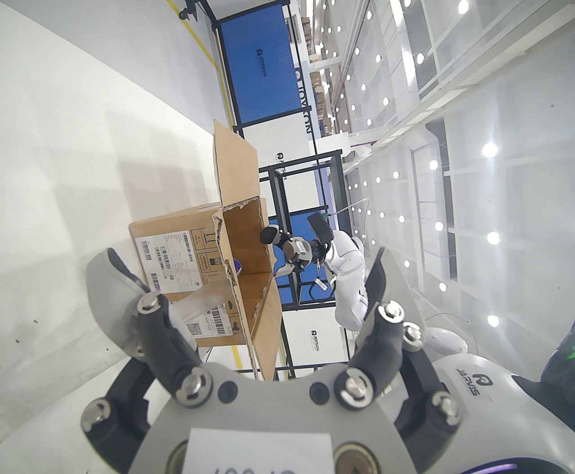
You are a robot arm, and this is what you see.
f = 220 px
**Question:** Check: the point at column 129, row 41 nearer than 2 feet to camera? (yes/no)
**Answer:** no

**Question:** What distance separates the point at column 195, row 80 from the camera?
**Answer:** 7.1 feet

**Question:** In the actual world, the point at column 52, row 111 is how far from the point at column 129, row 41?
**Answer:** 5.5 feet

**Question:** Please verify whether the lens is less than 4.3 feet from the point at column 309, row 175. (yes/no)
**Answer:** no

